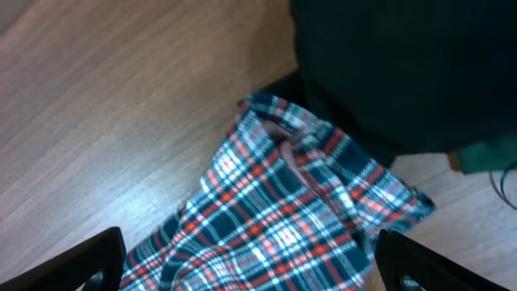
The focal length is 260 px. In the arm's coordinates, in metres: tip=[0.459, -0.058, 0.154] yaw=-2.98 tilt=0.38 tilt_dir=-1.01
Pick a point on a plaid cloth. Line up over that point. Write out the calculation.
Plaid cloth: pixel (286, 214)
Where the gripper would land: (276, 185)
Error right in the image ≈ 0.007 m
Error up in the image ≈ -0.023 m
Image right, in the arm's axes = (cos(yaw), sin(yaw)) = (cos(-2.98), sin(-2.98)) = (-0.987, -0.161)
Image up, in the arm's axes = (-sin(yaw), cos(yaw)) = (0.161, -0.987)
Move = error right × image right + error up × image up = 0.007 × (-0.987, -0.161) + (-0.023) × (0.161, -0.987) = (-0.011, 0.022) m
Goal = tip + move = (0.459, -0.058) + (-0.011, 0.022) = (0.448, -0.036) m
Distance to move = √((-0.011)² + 0.022²) = 0.025 m
Already lined up (within 0.02 m)? 0.025 ≥ 0.02, so no
